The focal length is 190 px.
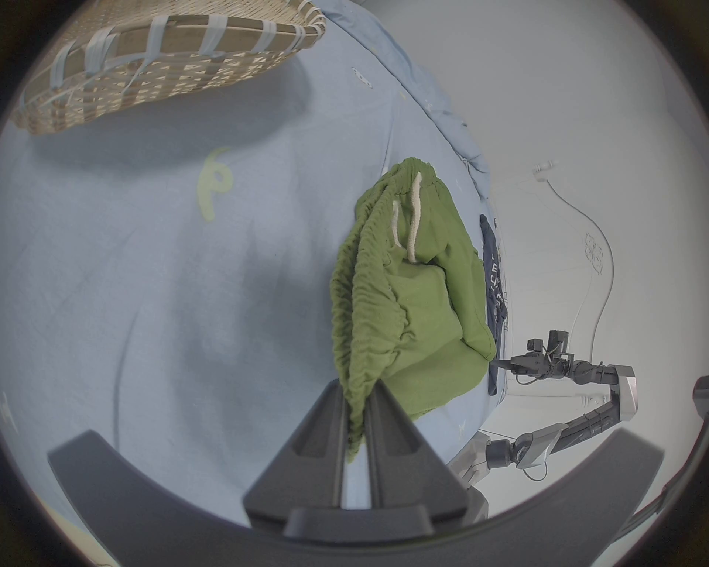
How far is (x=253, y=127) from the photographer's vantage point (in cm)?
10.8

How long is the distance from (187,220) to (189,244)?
14 millimetres

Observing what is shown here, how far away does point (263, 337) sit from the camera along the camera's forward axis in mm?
103

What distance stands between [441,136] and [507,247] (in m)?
0.791

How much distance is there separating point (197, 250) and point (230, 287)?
0.028 metres

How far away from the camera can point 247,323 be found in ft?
0.322

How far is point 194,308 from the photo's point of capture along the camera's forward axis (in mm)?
80

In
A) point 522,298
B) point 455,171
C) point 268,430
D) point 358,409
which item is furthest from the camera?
point 522,298

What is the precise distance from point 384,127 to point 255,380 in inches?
13.44

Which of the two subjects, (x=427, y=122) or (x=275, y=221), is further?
(x=427, y=122)

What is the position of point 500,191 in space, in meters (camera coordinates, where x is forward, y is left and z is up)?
(1.036, -1.001, 0.634)

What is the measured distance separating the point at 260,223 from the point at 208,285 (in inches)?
1.94

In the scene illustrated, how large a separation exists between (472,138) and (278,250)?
98.0 centimetres

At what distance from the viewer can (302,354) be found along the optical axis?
118 mm

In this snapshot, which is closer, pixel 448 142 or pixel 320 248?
pixel 320 248

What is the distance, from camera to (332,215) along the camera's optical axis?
15.0 cm

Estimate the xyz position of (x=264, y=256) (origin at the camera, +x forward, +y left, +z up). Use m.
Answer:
(0.110, 0.055, 0.017)

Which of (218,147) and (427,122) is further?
(427,122)

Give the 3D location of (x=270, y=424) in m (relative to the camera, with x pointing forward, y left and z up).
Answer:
(0.094, 0.051, -0.086)

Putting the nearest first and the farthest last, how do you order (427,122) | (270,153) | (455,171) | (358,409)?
1. (358,409)
2. (270,153)
3. (427,122)
4. (455,171)

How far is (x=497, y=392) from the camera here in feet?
1.944

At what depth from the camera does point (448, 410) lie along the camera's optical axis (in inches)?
10.23

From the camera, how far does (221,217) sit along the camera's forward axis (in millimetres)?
93
